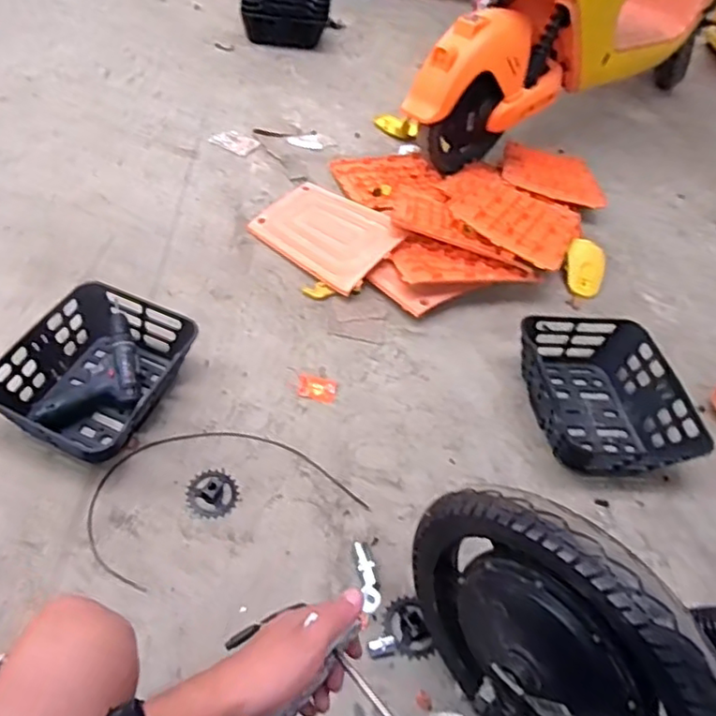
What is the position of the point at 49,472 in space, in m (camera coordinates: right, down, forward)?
(-0.521, 0.194, 0.962)

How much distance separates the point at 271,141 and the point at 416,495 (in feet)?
3.717

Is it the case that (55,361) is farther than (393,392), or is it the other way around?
(393,392)

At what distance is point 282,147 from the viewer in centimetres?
169.8

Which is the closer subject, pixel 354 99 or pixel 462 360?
pixel 462 360

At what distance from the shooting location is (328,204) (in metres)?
1.501

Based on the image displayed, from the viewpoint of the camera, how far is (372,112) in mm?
1937

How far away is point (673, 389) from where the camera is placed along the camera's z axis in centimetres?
123.7

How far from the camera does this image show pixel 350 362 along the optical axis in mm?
1242

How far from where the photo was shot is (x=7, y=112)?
1.604 meters

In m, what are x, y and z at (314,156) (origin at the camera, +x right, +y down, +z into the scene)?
(-0.129, -0.581, 1.702)

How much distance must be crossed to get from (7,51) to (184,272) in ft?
3.968

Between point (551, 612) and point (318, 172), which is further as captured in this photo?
point (318, 172)

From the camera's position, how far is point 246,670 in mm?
425

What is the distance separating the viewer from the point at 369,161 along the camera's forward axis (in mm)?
1707

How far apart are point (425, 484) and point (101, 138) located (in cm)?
129.3

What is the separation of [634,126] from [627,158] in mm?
232

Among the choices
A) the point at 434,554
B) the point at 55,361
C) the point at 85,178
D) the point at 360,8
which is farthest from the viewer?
the point at 360,8

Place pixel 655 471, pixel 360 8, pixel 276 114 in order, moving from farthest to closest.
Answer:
pixel 360 8 > pixel 276 114 > pixel 655 471

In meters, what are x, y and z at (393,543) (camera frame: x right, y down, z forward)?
(0.052, 0.299, 1.007)

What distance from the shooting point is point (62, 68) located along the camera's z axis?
5.922 ft

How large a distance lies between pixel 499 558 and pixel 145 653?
19.94 inches

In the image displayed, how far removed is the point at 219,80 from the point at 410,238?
3.173 ft
